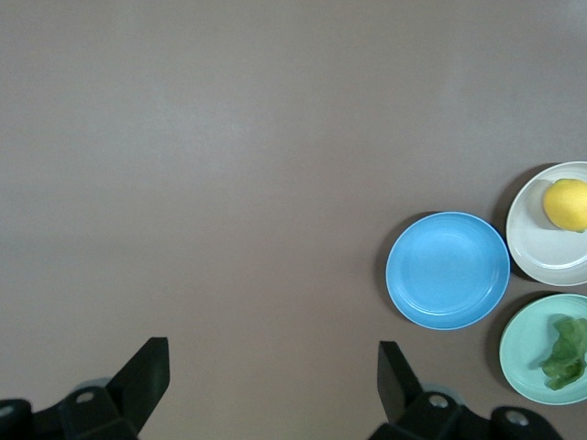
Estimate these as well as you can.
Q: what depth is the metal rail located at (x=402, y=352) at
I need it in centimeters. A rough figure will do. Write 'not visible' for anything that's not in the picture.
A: not visible
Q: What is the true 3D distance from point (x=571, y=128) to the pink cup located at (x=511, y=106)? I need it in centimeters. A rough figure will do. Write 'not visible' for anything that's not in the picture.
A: not visible
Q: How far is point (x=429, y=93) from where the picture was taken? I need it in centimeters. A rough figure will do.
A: 56 centimetres
